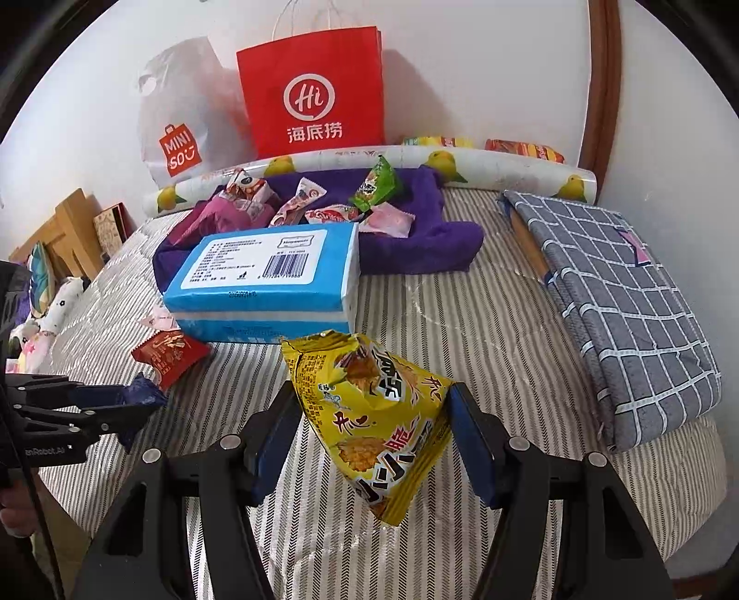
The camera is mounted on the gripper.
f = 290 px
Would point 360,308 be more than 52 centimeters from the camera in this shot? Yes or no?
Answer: no
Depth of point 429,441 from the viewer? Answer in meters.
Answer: about 0.102 meters
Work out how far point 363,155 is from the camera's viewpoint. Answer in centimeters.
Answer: about 37.6 centimeters
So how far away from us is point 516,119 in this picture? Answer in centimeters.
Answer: about 43.5 centimeters
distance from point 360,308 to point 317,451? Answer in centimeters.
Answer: about 12.4 centimeters
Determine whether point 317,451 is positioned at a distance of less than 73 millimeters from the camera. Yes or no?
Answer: no
